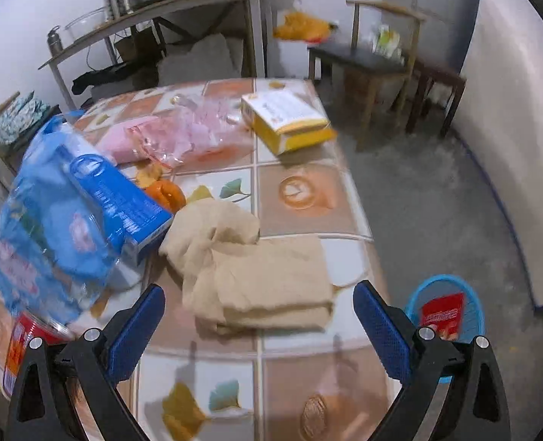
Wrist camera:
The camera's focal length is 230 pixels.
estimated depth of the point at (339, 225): 22 centimeters.
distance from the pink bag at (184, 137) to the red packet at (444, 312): 66 centimeters.
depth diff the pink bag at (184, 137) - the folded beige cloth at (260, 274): 8 centimeters.
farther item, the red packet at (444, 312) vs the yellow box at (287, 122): The red packet.
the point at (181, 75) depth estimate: 109 centimeters.
